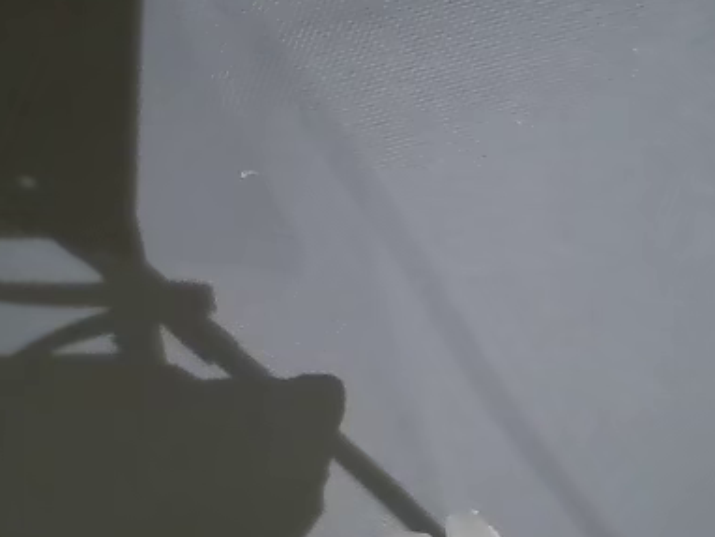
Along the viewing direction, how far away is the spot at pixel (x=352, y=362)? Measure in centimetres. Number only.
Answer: 13.3
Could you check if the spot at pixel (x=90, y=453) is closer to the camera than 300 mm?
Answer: yep
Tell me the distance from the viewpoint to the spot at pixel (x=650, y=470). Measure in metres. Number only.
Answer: 0.135
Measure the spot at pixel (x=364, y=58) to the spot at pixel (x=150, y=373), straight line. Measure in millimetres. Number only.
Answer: 76
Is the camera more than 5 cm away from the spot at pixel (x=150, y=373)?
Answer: yep
